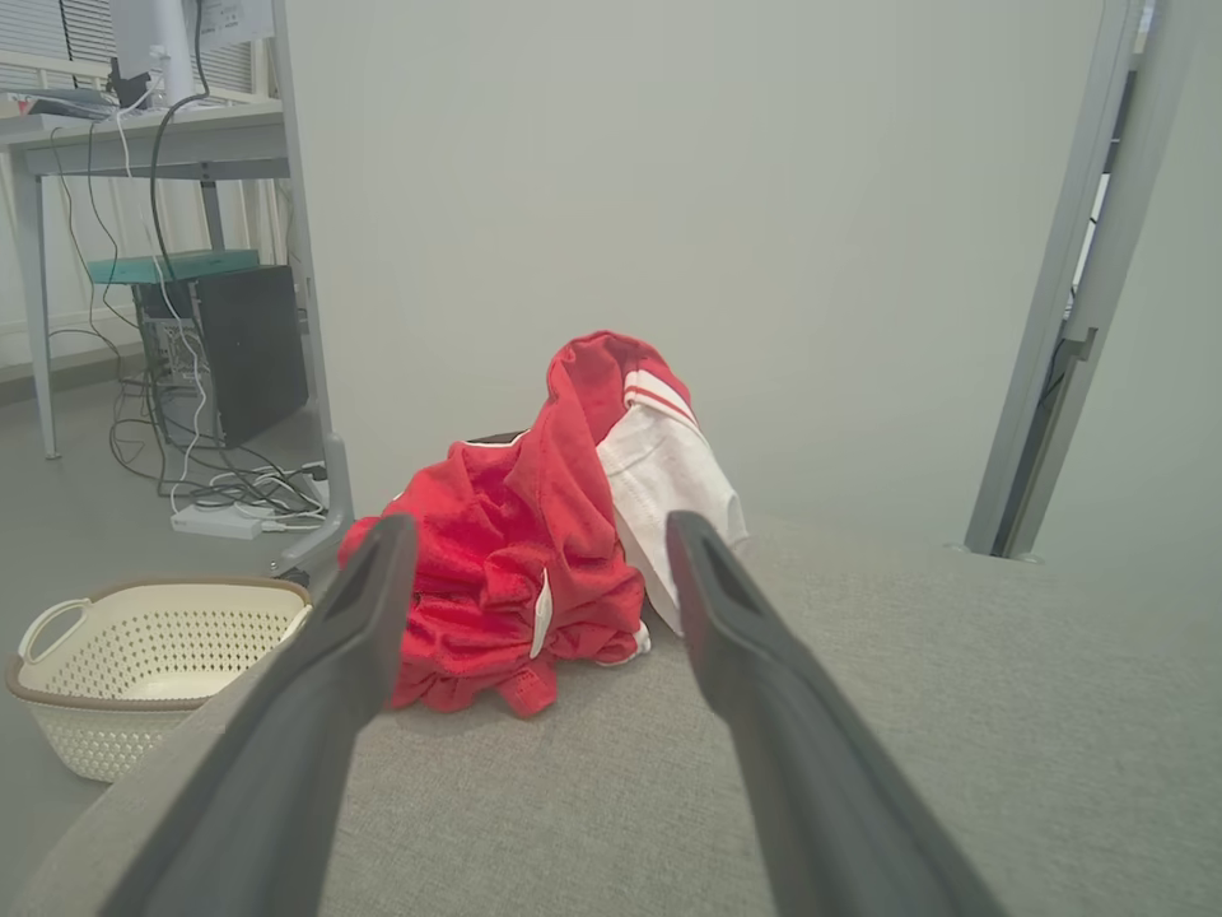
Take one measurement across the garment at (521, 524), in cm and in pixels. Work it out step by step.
Physical size ≈ 14.5 cm
Edges: (453, 445), (633, 655)
Size in the image = √((633 − 453)² + (655 − 445)²) = 277 px
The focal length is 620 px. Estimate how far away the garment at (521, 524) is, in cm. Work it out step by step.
Depth = focal length × physical size / size in the image = 620 × 14.5 / 277 = 32.5 cm
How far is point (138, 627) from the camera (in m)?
0.848
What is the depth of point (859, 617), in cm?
36.6
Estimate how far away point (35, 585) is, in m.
1.071
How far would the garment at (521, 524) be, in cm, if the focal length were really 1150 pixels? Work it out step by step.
Depth = focal length × physical size / size in the image = 1150 × 14.5 / 277 = 60.2 cm
